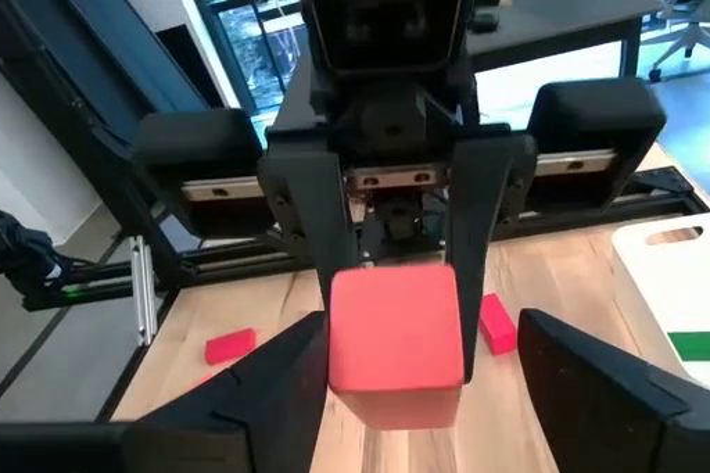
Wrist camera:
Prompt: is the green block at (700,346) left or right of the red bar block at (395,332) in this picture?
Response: Right.

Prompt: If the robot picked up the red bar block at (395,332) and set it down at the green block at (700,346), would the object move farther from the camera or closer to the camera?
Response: Farther.

